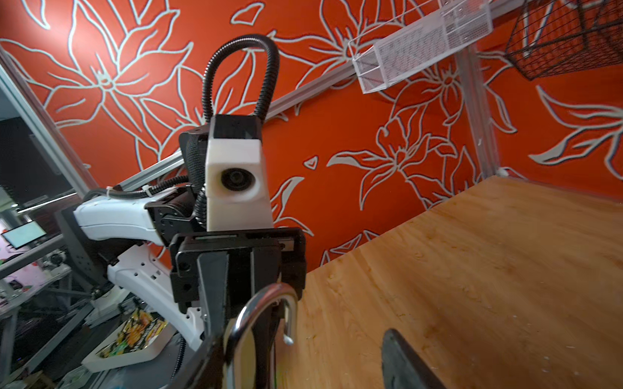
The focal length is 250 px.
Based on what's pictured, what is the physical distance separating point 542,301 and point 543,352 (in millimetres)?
82

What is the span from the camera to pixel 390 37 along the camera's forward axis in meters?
0.507

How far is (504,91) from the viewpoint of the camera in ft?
2.139

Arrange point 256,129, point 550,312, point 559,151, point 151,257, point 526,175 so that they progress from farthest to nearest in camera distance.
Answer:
point 526,175
point 559,151
point 151,257
point 550,312
point 256,129

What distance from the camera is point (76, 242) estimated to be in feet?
1.197

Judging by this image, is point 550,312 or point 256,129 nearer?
point 256,129

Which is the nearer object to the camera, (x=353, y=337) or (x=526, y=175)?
(x=353, y=337)

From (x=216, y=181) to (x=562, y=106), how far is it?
2.361 ft

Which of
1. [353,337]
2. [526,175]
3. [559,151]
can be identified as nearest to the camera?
[353,337]

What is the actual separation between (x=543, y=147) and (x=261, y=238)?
733 mm

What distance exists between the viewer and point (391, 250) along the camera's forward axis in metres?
0.650

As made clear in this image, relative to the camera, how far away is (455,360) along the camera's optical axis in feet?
1.203

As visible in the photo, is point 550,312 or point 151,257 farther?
point 151,257

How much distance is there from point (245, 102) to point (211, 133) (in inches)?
21.49

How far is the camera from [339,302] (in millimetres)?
569

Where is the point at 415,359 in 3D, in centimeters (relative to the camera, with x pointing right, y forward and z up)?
(3.1, 7.6, -4.6)

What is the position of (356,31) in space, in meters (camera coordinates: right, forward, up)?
(0.113, 0.651, 0.390)

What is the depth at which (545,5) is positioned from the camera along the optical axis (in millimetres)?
492

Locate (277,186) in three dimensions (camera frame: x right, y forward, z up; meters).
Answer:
(-0.098, 0.710, 0.021)

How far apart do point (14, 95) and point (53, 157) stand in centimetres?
14.2

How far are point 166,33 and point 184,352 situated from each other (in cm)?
74.7

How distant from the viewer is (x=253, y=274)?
0.163m

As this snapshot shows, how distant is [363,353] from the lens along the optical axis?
43.6 centimetres
